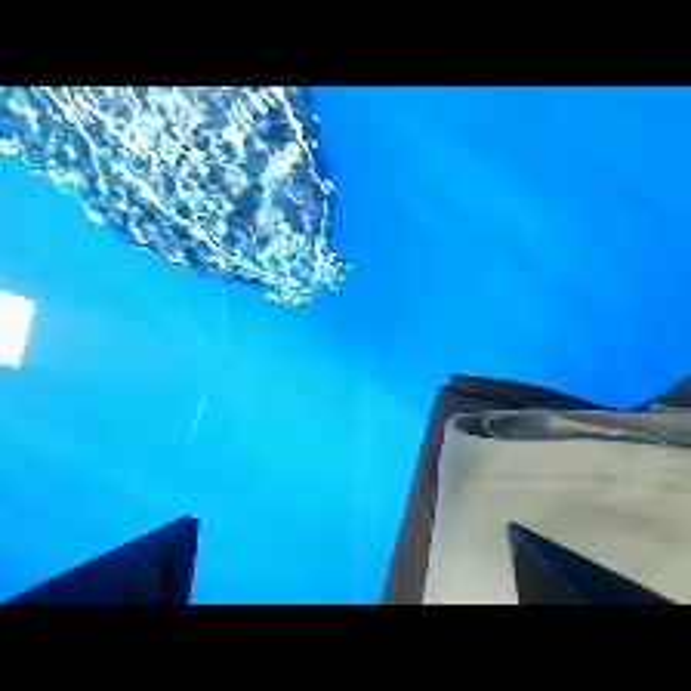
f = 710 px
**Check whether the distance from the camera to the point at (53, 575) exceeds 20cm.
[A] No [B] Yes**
B

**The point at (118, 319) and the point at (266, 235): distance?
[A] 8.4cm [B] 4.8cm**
A

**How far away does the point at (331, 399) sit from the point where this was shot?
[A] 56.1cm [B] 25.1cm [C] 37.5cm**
C

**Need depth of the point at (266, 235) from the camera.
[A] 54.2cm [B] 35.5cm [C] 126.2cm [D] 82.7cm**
B

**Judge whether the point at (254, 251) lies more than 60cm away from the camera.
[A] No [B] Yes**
A

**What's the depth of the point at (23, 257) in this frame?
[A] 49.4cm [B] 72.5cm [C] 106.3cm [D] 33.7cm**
D

